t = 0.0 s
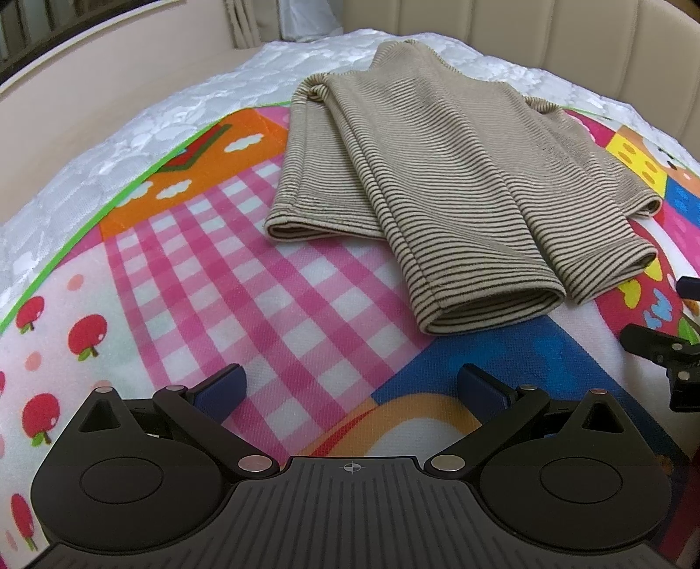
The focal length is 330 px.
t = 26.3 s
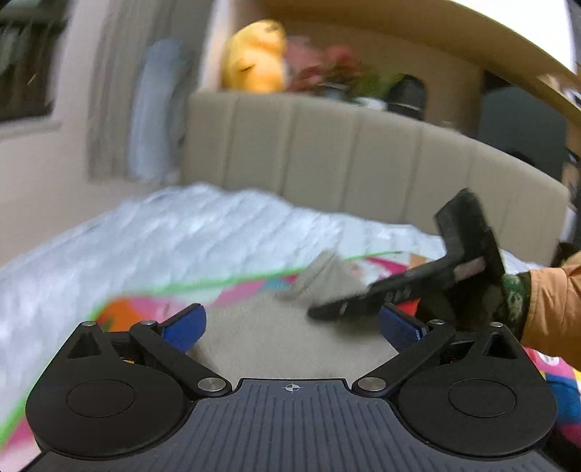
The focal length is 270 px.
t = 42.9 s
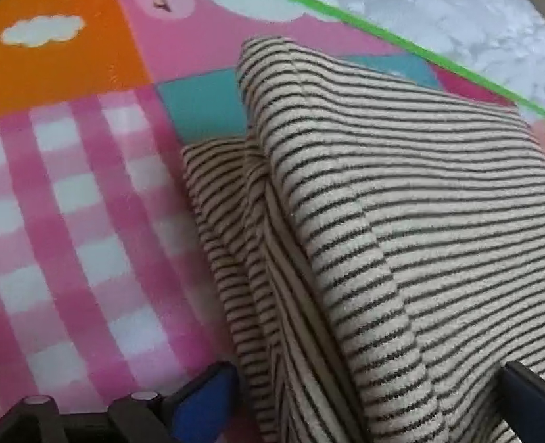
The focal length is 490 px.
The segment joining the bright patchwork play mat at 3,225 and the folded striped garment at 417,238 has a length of 13 cm.
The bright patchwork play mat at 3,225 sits 15 cm from the camera.
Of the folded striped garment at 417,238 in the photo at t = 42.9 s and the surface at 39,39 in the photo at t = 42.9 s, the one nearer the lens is the folded striped garment at 417,238 in the photo at t = 42.9 s.
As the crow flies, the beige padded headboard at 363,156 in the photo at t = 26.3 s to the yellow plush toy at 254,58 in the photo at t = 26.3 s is 51 cm.
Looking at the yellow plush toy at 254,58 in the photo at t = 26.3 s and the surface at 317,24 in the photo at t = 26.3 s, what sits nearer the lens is the yellow plush toy at 254,58 in the photo at t = 26.3 s.
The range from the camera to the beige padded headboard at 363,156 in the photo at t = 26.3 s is 73 cm.
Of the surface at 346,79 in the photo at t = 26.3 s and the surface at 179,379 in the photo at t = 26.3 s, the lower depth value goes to the surface at 179,379 in the photo at t = 26.3 s.
